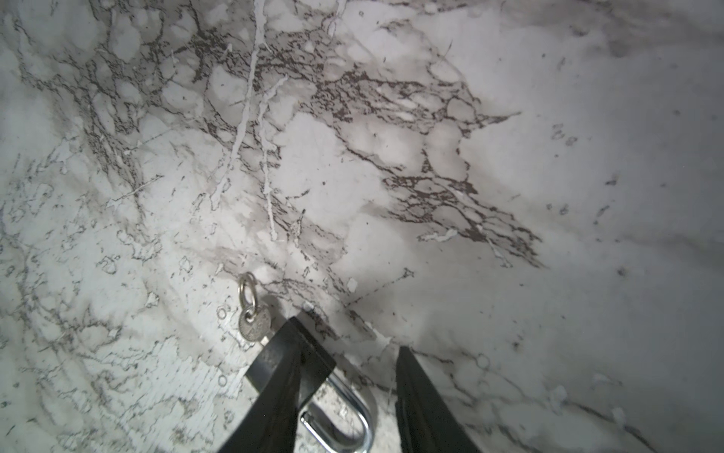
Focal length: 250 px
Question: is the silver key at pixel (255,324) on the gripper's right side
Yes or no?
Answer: No

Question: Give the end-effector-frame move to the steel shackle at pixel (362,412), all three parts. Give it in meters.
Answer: Right: 0.006 m; down: 0.032 m; forward: 0.001 m

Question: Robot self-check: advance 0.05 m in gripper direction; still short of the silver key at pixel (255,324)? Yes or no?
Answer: No

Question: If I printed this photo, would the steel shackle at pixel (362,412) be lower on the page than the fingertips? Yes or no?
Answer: Yes

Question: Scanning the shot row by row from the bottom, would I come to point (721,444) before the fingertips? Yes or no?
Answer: Yes

